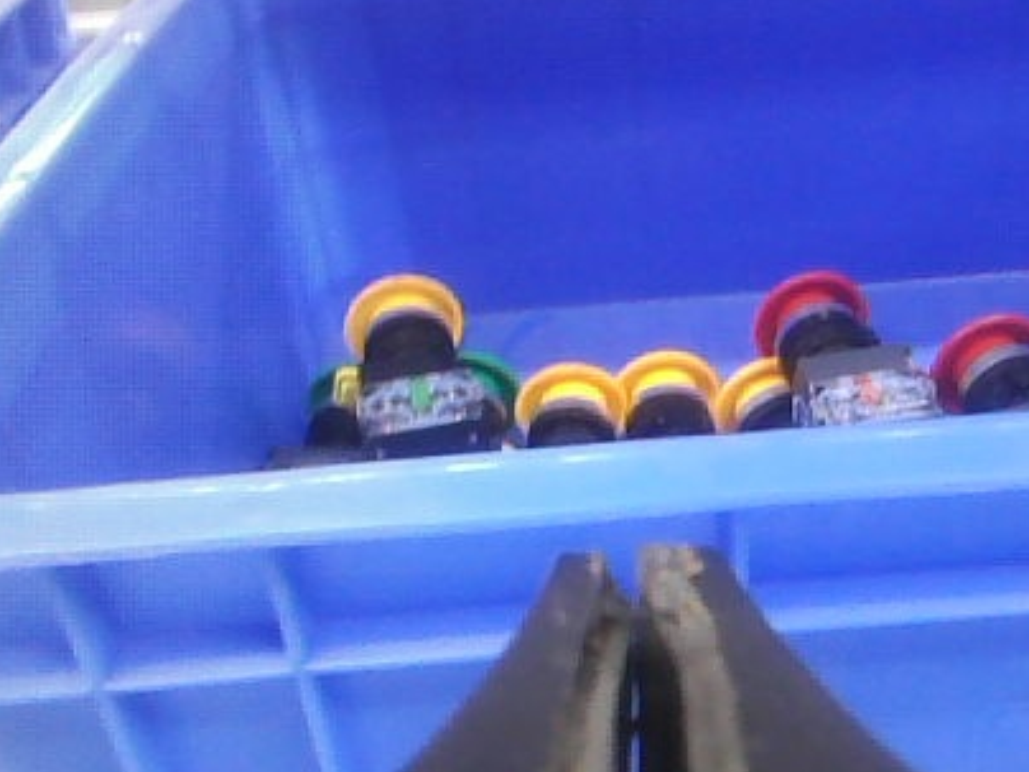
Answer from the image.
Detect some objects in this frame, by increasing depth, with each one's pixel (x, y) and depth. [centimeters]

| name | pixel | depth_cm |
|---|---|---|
| black red-capped plastic part | [801, 294] | 40.5 |
| black yellow-capped plastic part | [762, 380] | 40.5 |
| black yellow-capped plastic part | [385, 296] | 40.7 |
| black yellow-capped plastic part | [569, 383] | 41.2 |
| black yellow-capped plastic part | [686, 370] | 41.6 |
| black green-capped plastic part | [492, 370] | 42.1 |

